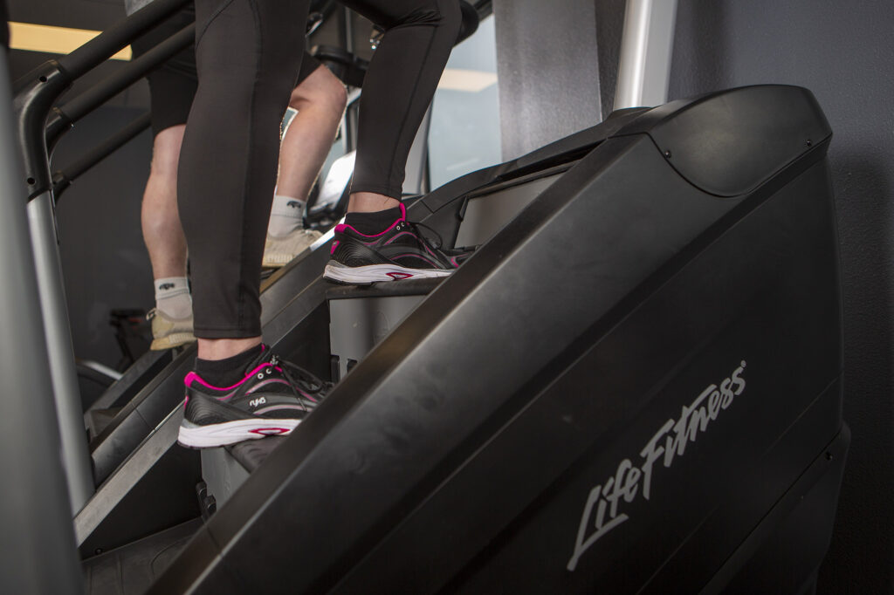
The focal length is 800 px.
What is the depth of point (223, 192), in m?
1.089
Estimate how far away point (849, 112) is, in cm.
137.5
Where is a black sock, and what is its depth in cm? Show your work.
Position in the image: (226, 367)
Endpoints: (199, 376), (263, 349)
Span in pixels = sqrt((263 - 199)^2 + (376 - 349)^2) = 69 px
True span ≈ 10.1 cm
Distance from the camera = focal length * true span / span in pixels = 800 * 10.1 / 69 = 117.1 cm
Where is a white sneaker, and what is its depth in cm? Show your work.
Position in the image: (287, 247)
Endpoints: (261, 263), (319, 231)
Span in pixels = sqrt((319 - 261)^2 + (263 - 231)^2) = 66 px
True span ≈ 16.5 cm
Distance from the camera = focal length * true span / span in pixels = 800 * 16.5 / 66 = 200.0 cm
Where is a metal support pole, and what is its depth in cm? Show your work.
Position in the image: (60, 352)
Endpoints: (38, 196), (81, 508)
Span in pixels = sqrt((81 - 38)^2 + (508 - 196)^2) = 315 px
True span ≈ 58.2 cm
Distance from the camera = focal length * true span / span in pixels = 800 * 58.2 / 315 = 147.8 cm
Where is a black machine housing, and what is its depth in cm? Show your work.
Position in the image: (586, 386)
Endpoints: (156, 590), (832, 220)
Span in pixels = sqrt((832 - 156)^2 + (590 - 220)^2) = 771 px
True span ≈ 95.0 cm
Distance from the camera = focal length * true span / span in pixels = 800 * 95.0 / 771 = 98.6 cm
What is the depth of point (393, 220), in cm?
145.0
